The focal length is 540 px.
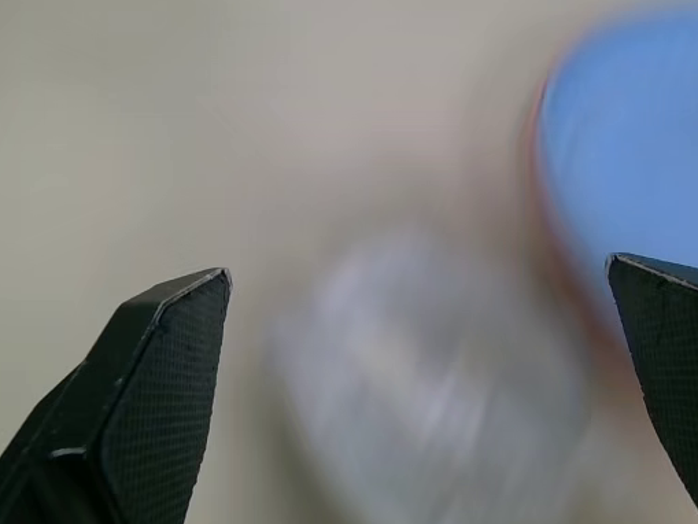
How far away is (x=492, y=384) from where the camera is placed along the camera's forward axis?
0.462ft

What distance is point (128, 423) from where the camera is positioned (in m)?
0.063

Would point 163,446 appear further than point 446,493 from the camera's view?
No

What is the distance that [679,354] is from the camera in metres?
0.078

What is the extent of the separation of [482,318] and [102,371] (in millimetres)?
108

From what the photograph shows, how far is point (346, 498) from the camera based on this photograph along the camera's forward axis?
0.122m

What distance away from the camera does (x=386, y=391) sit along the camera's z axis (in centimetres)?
13.8

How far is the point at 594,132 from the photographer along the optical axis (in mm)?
186

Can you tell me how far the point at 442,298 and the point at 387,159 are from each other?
0.058 metres

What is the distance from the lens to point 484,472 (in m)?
0.128

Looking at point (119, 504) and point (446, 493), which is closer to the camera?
point (119, 504)

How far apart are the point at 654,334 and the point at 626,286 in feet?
0.039

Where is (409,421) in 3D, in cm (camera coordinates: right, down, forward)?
(1.5, 3.9, 13.5)

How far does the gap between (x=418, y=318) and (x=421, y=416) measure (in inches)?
1.05

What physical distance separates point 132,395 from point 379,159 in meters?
0.138

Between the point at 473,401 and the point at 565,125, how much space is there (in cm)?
10.2

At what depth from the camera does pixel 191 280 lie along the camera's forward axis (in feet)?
0.293

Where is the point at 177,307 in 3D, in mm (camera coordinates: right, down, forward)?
(-24, 6, 78)

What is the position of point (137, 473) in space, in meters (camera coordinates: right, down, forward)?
(-0.025, 0.025, 0.065)

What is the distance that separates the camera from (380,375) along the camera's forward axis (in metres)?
0.140
